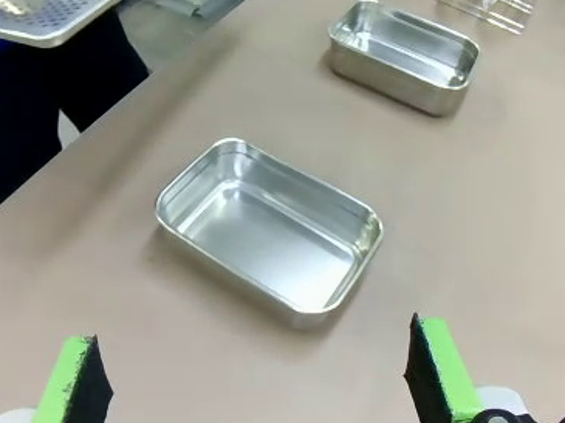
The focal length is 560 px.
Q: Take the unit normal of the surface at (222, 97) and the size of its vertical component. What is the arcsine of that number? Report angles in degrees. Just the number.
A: 90
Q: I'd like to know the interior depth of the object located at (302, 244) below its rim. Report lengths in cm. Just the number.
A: 4.2
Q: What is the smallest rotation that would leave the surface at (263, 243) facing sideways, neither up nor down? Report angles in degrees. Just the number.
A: 90
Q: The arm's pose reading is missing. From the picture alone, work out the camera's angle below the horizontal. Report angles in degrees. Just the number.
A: 52
